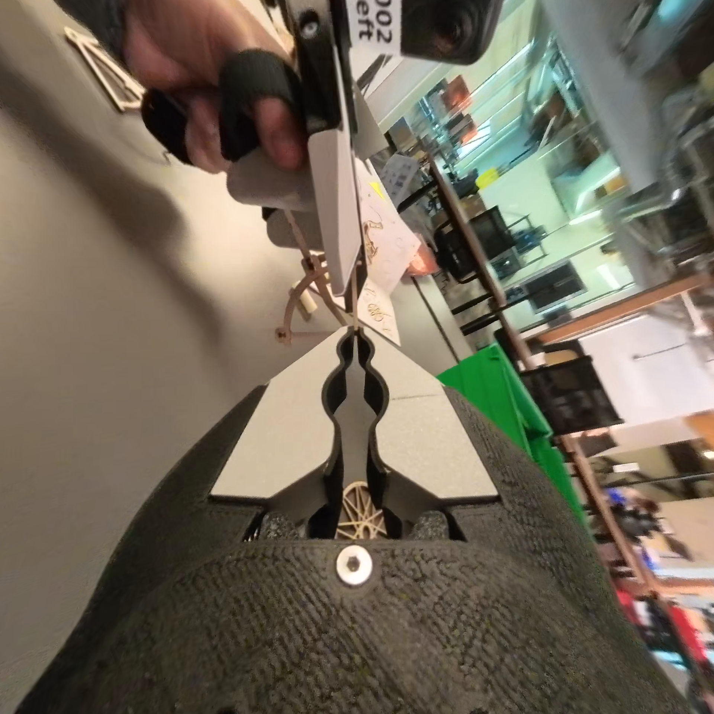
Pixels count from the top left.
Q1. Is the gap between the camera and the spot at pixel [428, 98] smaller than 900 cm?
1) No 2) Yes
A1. 2)

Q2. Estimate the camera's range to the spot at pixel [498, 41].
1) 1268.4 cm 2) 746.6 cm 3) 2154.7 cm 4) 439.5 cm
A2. 4)

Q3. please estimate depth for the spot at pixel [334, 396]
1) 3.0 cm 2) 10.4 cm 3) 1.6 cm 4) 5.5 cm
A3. 2)

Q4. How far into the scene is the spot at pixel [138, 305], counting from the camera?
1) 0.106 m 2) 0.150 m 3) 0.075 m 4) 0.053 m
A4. 2)

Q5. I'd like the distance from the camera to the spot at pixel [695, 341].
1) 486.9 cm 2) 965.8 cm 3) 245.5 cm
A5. 1)

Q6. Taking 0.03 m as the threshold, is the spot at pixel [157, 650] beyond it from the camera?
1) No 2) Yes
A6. 2)

